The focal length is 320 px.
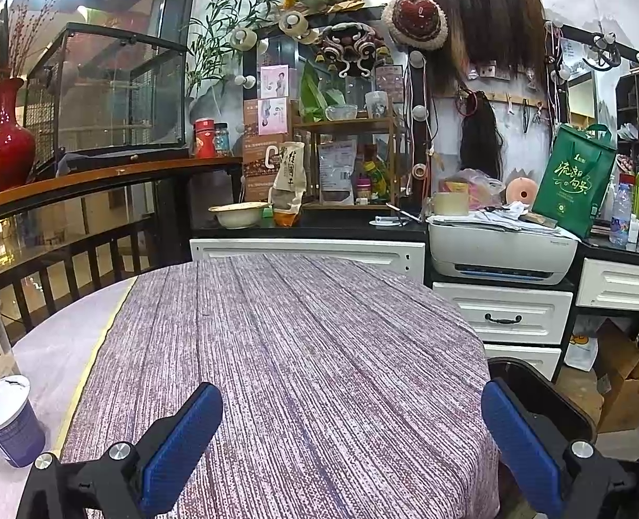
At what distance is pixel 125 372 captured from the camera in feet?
1.094

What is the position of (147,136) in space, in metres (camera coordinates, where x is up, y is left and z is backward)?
(0.593, 0.819, -1.289)

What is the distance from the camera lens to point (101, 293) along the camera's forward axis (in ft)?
2.040

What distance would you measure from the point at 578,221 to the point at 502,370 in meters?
0.544

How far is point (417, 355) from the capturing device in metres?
0.346

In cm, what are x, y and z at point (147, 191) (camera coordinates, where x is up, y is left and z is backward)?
(38.7, 94.6, -156.9)

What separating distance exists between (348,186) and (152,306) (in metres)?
0.758

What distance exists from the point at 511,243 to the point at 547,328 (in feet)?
1.008

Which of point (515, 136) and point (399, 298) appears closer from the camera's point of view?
point (399, 298)

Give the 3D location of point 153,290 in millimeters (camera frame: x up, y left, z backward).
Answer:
(-57, 354, -619)

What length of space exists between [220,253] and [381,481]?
97.6 centimetres

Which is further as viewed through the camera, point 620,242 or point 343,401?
point 620,242

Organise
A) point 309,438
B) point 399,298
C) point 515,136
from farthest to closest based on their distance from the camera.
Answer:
point 515,136, point 399,298, point 309,438

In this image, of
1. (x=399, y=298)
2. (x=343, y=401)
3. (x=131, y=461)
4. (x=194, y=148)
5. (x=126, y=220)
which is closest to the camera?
(x=131, y=461)

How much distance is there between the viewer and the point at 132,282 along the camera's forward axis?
68.2 cm

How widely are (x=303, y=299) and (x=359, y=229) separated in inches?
16.59

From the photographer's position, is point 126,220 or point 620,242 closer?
point 620,242

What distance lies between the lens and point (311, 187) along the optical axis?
1163 mm

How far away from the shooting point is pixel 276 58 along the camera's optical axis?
3.923ft

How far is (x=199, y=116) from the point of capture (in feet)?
4.744

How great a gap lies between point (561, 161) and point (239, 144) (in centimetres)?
124.9

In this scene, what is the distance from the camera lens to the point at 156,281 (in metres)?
0.673

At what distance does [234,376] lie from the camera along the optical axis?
0.328 meters
